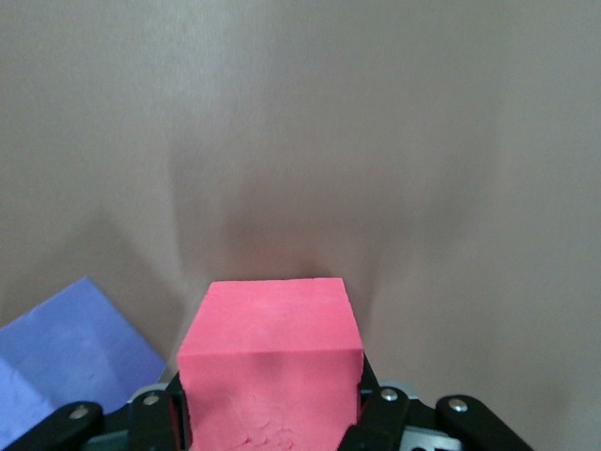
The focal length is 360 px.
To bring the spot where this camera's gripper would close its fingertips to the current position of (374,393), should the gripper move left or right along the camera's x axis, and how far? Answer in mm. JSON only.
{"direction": "right", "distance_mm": 33}

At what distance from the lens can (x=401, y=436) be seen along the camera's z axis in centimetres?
9.6

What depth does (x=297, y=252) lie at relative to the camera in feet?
0.57

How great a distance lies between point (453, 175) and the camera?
16.9cm

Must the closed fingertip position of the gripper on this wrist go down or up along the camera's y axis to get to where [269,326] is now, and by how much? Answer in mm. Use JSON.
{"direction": "up", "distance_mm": 24}

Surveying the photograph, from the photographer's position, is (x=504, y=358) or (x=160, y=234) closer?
(x=160, y=234)

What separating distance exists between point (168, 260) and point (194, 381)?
72mm

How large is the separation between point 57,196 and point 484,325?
0.22 metres

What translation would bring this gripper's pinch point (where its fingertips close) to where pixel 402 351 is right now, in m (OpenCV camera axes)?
(0.062, 0.005, 0.024)

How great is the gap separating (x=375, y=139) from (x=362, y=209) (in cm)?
3.3

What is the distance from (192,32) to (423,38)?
99mm

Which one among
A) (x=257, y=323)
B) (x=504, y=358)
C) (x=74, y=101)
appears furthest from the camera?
(x=504, y=358)

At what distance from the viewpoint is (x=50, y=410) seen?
0.12m

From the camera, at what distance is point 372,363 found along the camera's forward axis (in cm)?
18.8

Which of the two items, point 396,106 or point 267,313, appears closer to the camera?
point 267,313

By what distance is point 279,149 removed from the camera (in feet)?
0.54

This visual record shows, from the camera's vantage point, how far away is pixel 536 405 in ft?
0.65

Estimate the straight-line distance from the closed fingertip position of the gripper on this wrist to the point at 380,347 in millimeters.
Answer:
56

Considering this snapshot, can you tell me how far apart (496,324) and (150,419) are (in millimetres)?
167

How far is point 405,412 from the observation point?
0.340 feet

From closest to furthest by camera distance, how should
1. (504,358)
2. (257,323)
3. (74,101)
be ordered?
(257,323) < (74,101) < (504,358)

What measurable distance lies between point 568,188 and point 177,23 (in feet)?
0.63

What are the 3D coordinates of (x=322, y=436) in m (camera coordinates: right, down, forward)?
(0.007, 0.070, 0.121)

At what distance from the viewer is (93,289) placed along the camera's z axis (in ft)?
0.56

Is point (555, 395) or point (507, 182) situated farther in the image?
point (555, 395)

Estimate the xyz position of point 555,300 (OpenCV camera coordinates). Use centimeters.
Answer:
(13.0, 3.8, 18.5)

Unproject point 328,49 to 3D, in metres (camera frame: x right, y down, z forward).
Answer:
(0.011, -0.076, 0.155)
